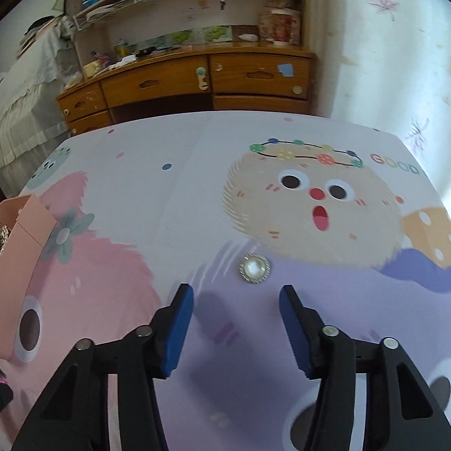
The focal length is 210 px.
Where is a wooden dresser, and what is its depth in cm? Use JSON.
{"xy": [192, 82], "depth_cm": 60.5}
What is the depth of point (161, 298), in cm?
13.4
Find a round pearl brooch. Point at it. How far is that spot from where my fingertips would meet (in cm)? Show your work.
Where the fingertips would meet: at (237, 297), depth ≈ 12.9 cm
Round pearl brooch: at (254, 268), depth ≈ 13.8 cm
Ahead = object depth - fingertip depth = 13.8 - 12.9 = 0.9 cm
Right of the fingertips ≈ 1.1 cm
Down from the fingertips ≈ -1.7 cm
Total distance = √(ahead² + right² + down²) = √(0.9² + 1.1² + (-1.7)²) = 2.2 cm
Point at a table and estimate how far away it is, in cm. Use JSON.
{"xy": [192, 167], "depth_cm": 20.8}
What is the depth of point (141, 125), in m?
0.29
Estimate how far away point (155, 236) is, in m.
0.16
